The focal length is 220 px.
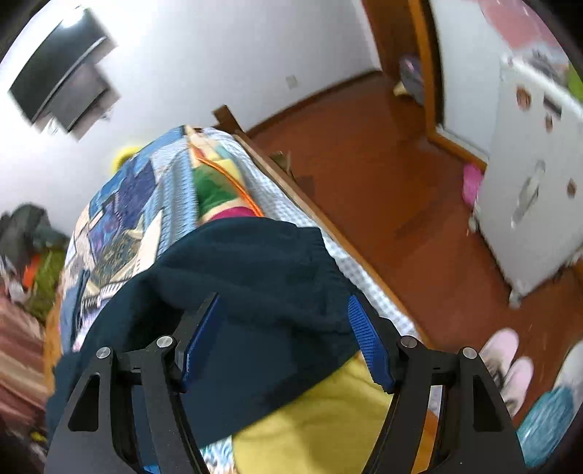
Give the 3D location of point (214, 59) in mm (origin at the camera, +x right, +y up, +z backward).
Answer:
(-456, 1179, -1058)

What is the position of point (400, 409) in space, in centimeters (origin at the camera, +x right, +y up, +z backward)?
(3.3, -4.8, -4.4)

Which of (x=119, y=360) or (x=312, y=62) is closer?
(x=119, y=360)

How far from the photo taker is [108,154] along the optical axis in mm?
1114

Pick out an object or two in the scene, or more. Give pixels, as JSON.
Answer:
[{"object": "white cabinet", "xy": [528, 204]}]

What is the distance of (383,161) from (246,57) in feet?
3.719

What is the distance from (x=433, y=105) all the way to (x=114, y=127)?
6.009ft

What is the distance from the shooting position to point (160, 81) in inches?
39.22

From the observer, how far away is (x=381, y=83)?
145.6cm

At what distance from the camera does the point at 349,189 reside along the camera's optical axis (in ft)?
3.365

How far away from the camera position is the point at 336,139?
126.0 centimetres

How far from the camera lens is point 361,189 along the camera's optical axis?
39.16 inches

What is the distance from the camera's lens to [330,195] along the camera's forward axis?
1050mm

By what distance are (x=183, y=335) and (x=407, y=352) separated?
8.6 cm

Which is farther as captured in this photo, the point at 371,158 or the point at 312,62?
the point at 312,62

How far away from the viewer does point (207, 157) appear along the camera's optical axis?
17.74 inches

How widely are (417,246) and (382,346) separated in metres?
0.829

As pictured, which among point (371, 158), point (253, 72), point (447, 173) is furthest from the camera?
point (253, 72)
